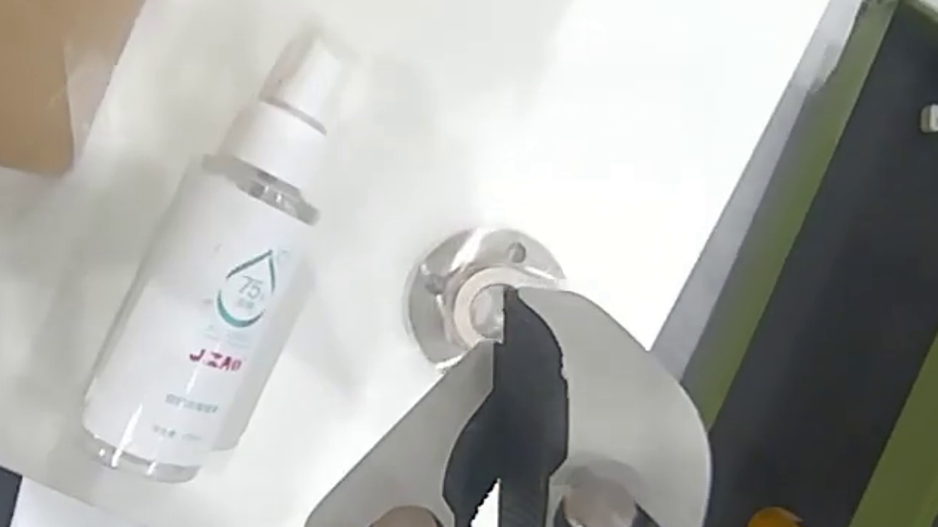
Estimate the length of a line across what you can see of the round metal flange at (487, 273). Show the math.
Actual size ~ 5.3 cm
Edges: (414, 336), (531, 237)
Apparent size = sqrt((531 - 414)**2 + (336 - 237)**2) = 153 px
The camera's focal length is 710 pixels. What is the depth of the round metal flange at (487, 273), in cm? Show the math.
Depth = focal length * actual size / apparent size = 710 * 5.3 / 153 = 24.6 cm
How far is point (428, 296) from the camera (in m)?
0.248
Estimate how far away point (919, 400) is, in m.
0.505
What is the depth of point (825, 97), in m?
0.815
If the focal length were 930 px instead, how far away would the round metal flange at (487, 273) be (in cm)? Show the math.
Depth = focal length * actual size / apparent size = 930 * 5.3 / 153 = 32.2 cm
